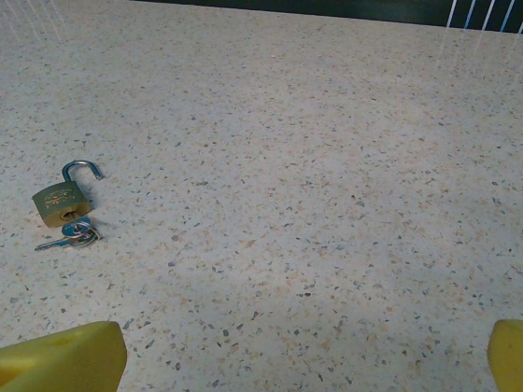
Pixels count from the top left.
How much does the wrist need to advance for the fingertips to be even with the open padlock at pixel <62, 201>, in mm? 124 mm
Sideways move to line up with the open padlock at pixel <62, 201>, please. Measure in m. left: 0.142 m
